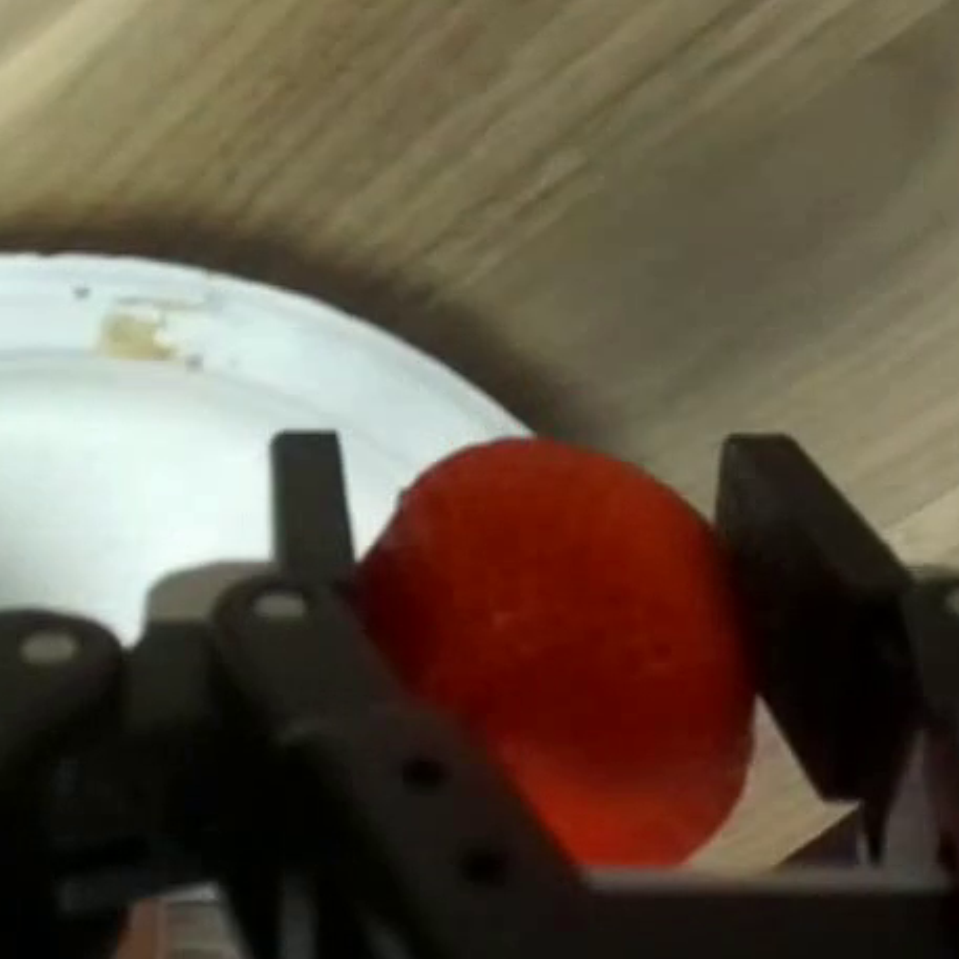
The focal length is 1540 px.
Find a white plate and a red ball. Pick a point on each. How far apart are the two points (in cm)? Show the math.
White plate: at (24, 408), depth ≈ 25.4 cm
Red ball: at (546, 597), depth ≈ 14.2 cm
Offset in the image plane ≈ 6.6 cm
Depth offset = 25.4 - 14.2 = 11.2 cm
Distance = √(offset in the image plane² + depth offset²) = √(6.6² + 11.2²) = 13.0 cm
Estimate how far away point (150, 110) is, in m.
0.235
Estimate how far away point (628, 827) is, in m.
0.141
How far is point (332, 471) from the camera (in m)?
0.153
